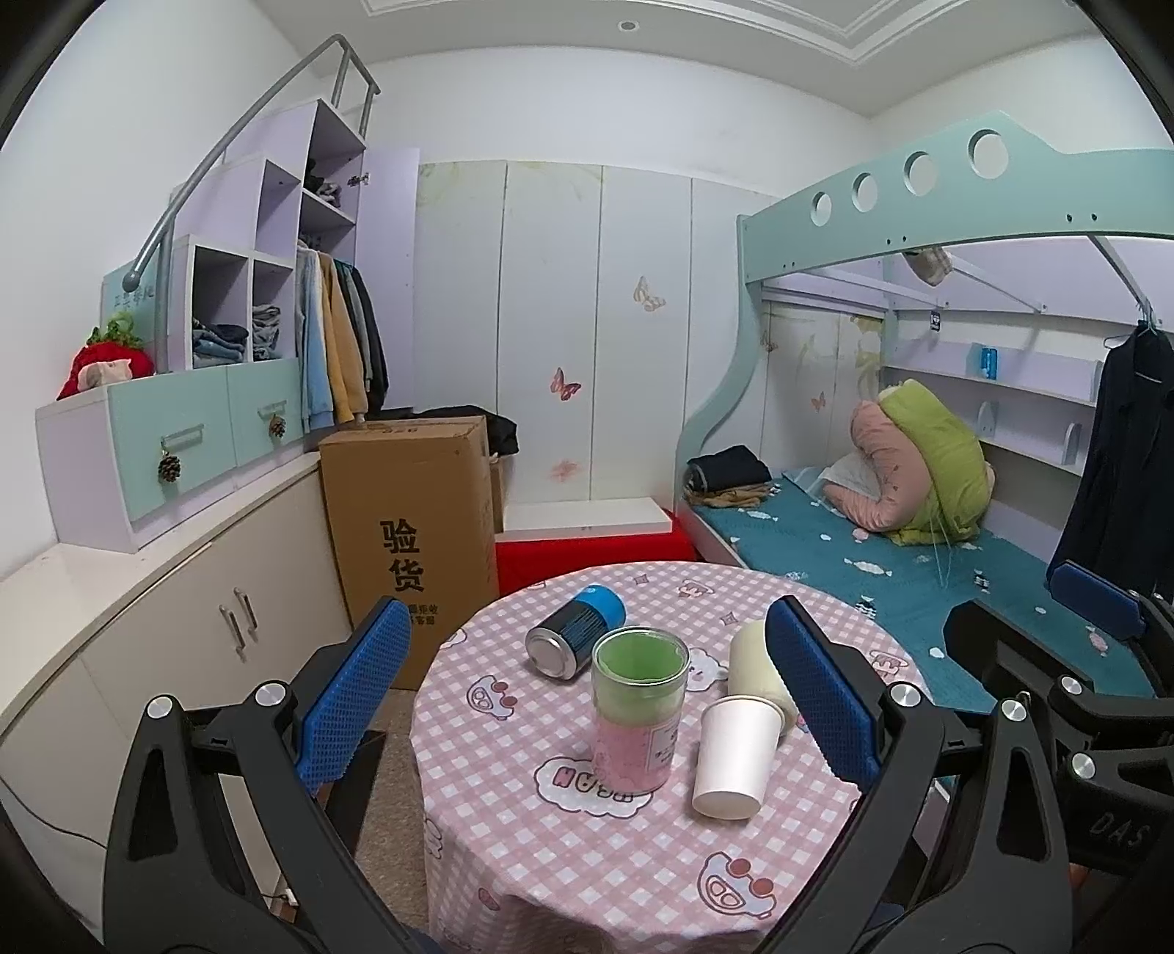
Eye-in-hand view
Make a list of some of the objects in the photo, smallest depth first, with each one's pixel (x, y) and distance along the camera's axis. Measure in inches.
1. white paper cup: [740, 735]; 11.1 in
2. blue black can: [561, 646]; 16.3 in
3. folded dark clothing: [231, 334]; 30.6 in
4. cardboard box: [409, 504]; 43.1 in
5. green pillow: [958, 497]; 46.7 in
6. brown jacket: [345, 367]; 47.2 in
7. pink pillow: [905, 479]; 51.0 in
8. folded dark clothing: [502, 431]; 63.3 in
9. folded dark clothing: [737, 466]; 67.3 in

